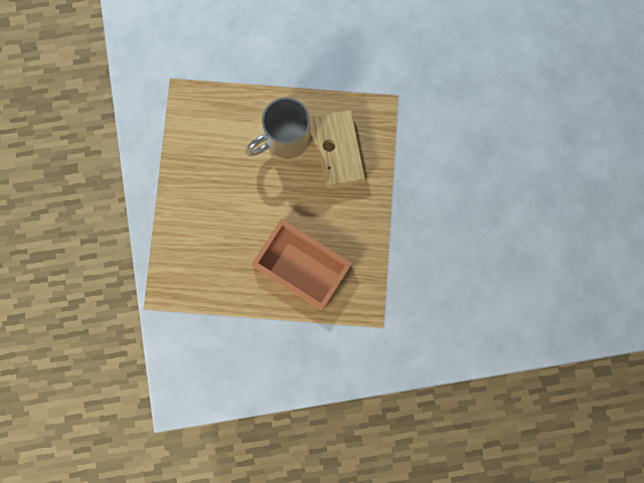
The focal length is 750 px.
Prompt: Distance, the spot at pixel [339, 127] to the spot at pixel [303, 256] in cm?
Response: 19.9 cm

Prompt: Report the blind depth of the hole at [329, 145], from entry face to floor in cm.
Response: 1.6 cm

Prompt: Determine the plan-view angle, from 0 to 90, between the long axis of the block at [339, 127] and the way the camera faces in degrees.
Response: 13 deg

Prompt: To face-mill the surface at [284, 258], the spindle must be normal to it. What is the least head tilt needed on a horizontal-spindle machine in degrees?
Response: 90 deg

